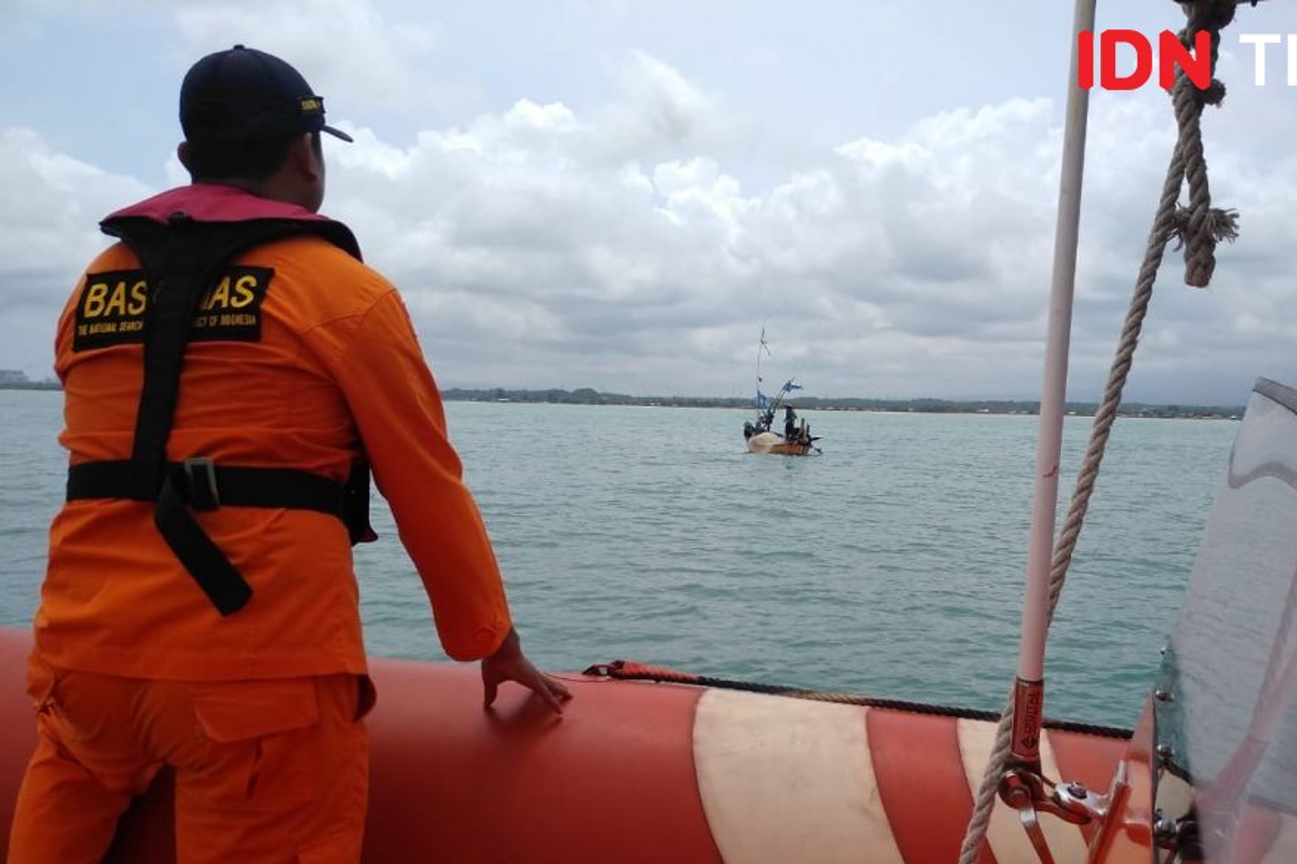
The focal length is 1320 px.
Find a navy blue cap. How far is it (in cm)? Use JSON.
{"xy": [248, 99], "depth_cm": 192.5}
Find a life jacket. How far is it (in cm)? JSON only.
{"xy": [164, 343], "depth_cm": 182.5}
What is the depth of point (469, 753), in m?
2.412
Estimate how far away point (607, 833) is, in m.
2.319
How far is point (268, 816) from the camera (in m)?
1.852
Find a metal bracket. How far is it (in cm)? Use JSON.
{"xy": [1049, 804], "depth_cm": 171.2}
